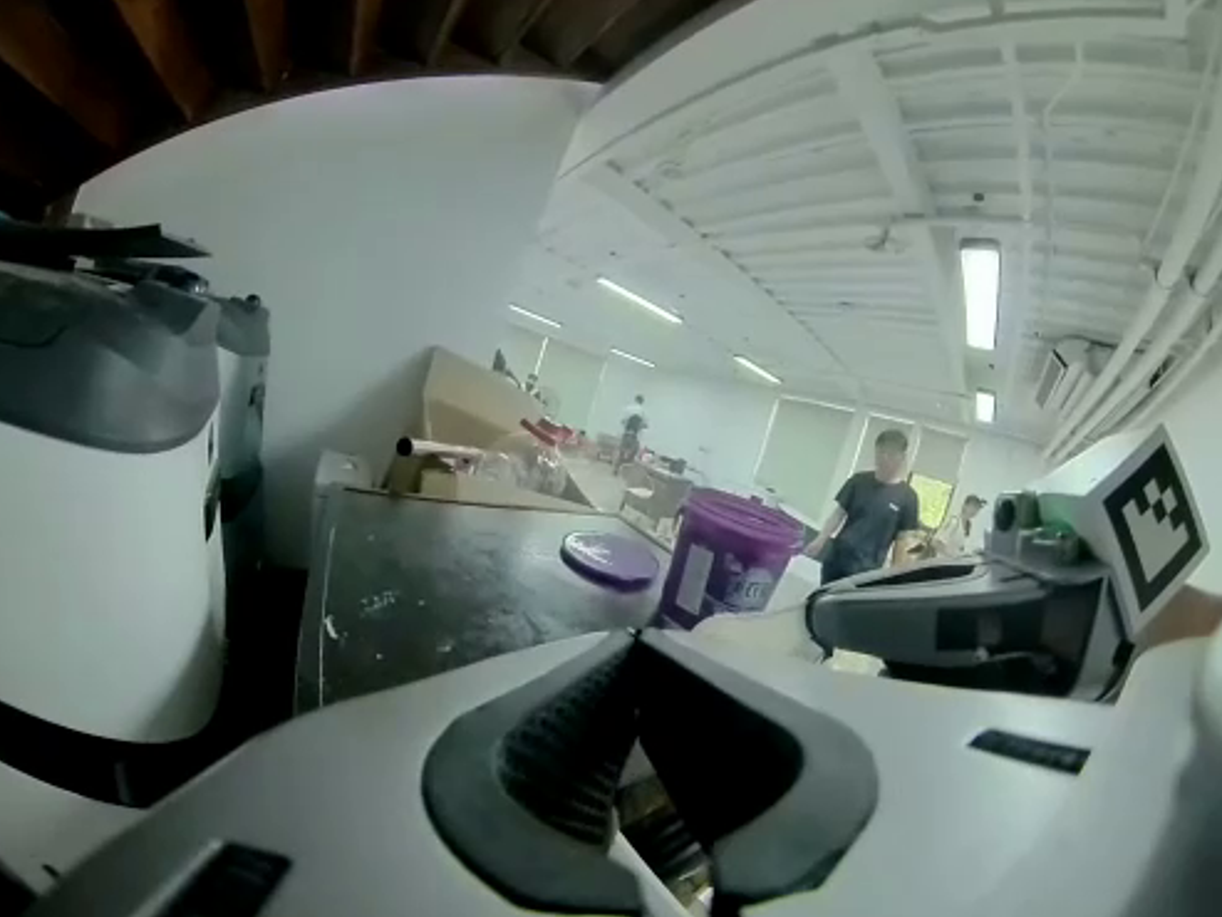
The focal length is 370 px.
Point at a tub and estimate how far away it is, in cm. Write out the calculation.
Location: (727, 551)
Edges: (673, 552), (779, 579)
Size in pixels = √((779 - 673)² + (579 - 552)²) = 109 px
Actual size ≈ 13.4 cm
Depth = focal length · actual size / size in pixels = 370 · 13.4 / 109 = 45.5 cm
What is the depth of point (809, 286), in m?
2.996
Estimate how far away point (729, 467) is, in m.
4.588
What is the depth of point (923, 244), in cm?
154.2
